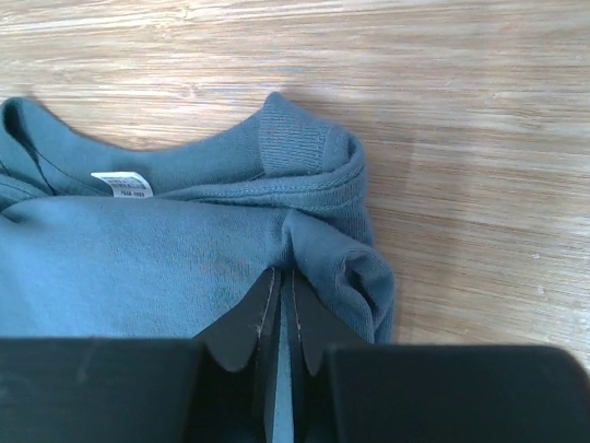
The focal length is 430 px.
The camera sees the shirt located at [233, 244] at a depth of 14.2 centimeters.
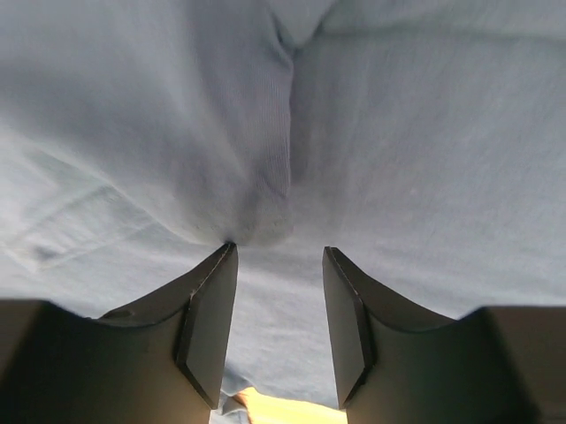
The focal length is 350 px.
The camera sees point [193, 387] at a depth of 8.0 centimeters.
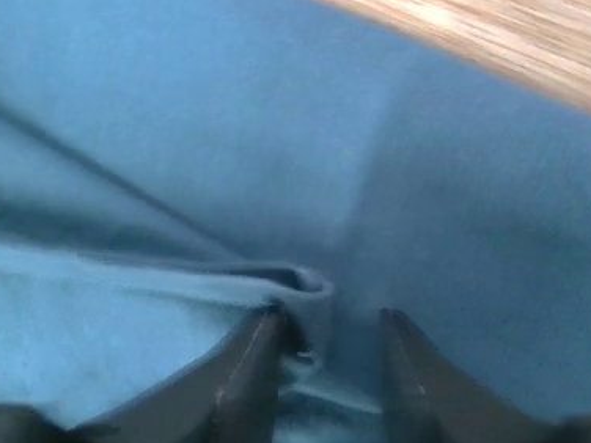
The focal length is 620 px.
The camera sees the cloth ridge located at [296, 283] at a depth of 15.3 centimeters.
